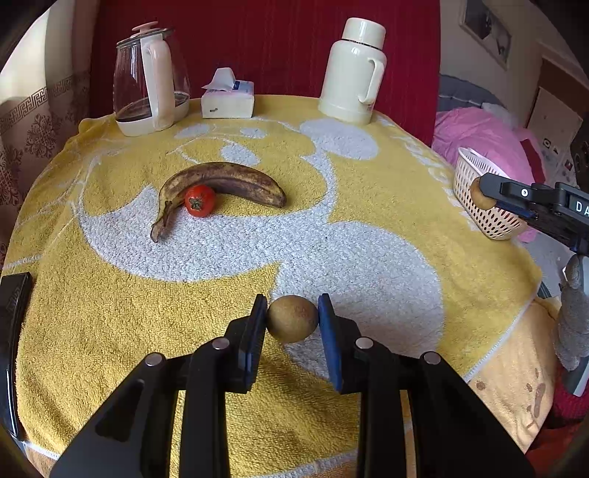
1. Which is closer to where the photo was taken from, the spot at (137,194) or the spot at (353,388)? Use a full sentence.
Of the spot at (137,194) and the spot at (353,388), the camera is closer to the spot at (353,388).
2. Is the spot at (133,197) nearer than 39 cm to the camera or not? (Y/N)
Y
3. Find which of the spot at (165,124) and the spot at (292,271) lies farther from the camera. Use a full sentence.
Of the spot at (165,124) and the spot at (292,271), the one with the larger depth is the spot at (165,124).
4. How much more depth does the spot at (220,102) have than the spot at (232,238)? Use a full sentence.
The camera's distance to the spot at (220,102) is greater than its distance to the spot at (232,238) by 14.3 cm.
5. Could you tell me how far apart the spot at (165,124) and the spot at (133,197) really are? Use a full sentence.
The segment joining the spot at (165,124) and the spot at (133,197) has a length of 18.1 cm.
6. So how far is the spot at (232,238) from the spot at (220,102)? Use a full sentence.
From the spot at (232,238) to the spot at (220,102) it is 28.7 cm.
7. what is distance between the spot at (292,271) and the spot at (137,194)
Use a full sentence.
The distance of the spot at (292,271) from the spot at (137,194) is about 18.0 cm.
